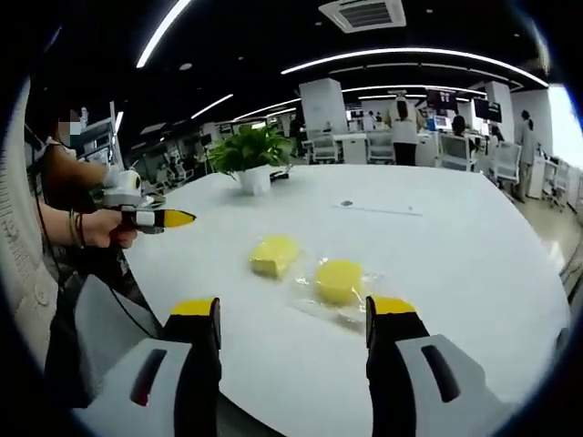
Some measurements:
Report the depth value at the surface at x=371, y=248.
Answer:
39.0 centimetres
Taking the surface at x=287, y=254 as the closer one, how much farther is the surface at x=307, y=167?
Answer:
88.7 centimetres
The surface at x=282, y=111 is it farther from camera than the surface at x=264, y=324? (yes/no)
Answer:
yes
